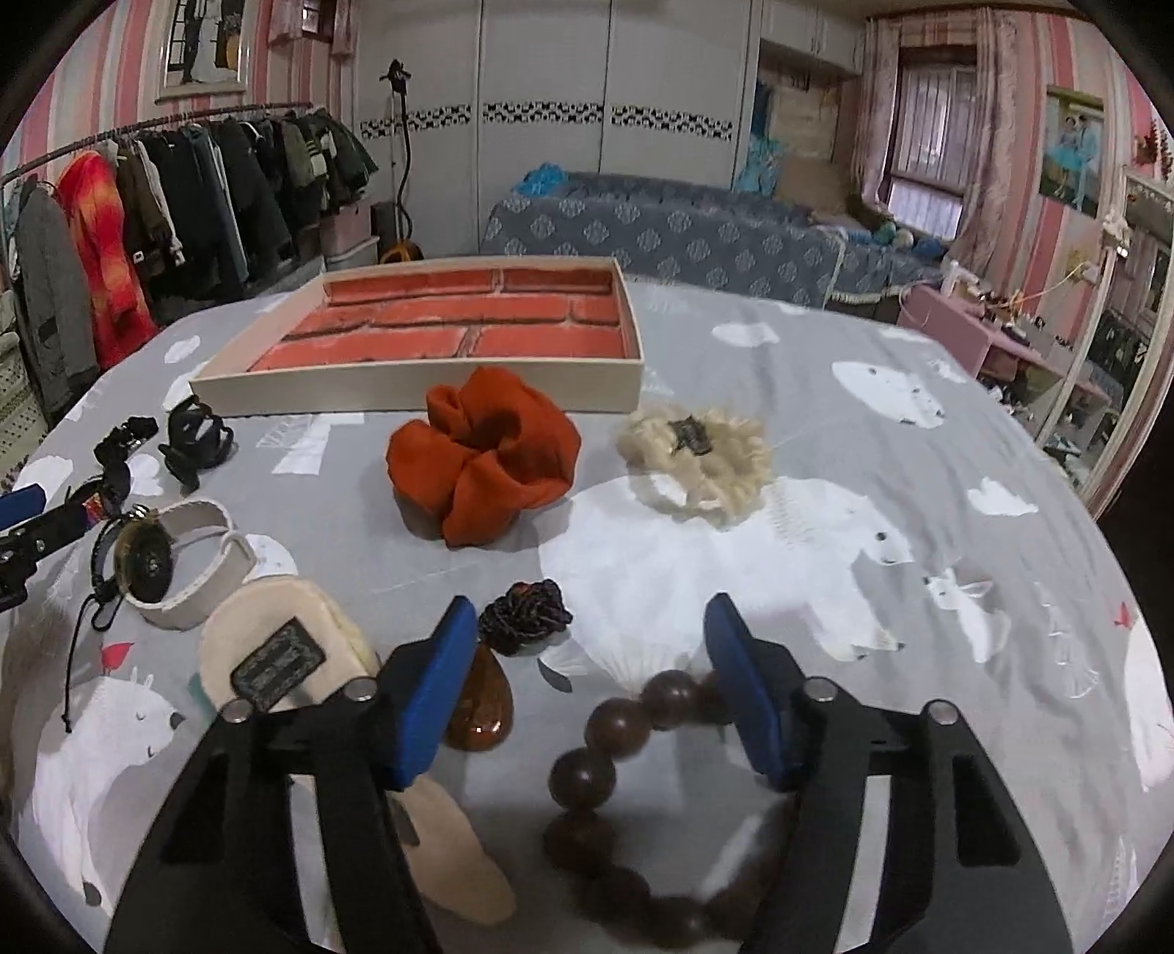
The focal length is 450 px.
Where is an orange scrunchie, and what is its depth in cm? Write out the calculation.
Position in the image: (485, 456)
Endpoints: (402, 503), (557, 405)
Size in the image = √((557 − 402)² + (503 − 405)²) = 183 px
Real size ≈ 7.4 cm
Depth = focal length × real size / size in the image = 450 × 7.4 / 183 = 18.2 cm
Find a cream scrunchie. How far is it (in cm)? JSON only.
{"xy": [695, 463], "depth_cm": 20.1}
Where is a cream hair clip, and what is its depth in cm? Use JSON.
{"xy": [294, 661], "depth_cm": 10.5}
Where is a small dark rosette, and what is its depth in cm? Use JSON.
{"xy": [525, 617], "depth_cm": 14.7}
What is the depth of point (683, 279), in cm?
147.0
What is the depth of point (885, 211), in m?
2.289
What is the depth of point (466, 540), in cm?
18.3
